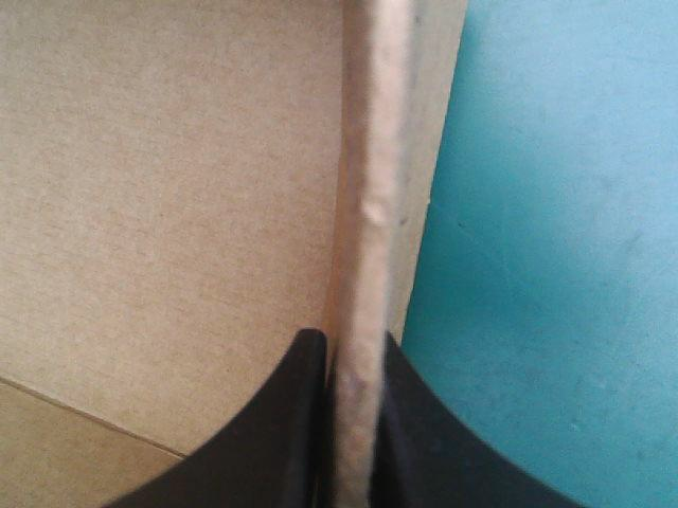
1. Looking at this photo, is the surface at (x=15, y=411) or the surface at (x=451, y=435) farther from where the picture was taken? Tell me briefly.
The surface at (x=15, y=411) is the farther one.
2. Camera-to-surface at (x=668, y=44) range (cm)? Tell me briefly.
That's 14.5 centimetres.
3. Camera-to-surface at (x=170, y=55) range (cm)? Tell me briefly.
18.8 centimetres or so.
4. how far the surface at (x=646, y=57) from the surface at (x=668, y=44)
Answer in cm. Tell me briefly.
I get 0.6 centimetres.
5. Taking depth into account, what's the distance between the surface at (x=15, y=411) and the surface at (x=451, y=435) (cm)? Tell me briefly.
The distance is about 20.5 centimetres.
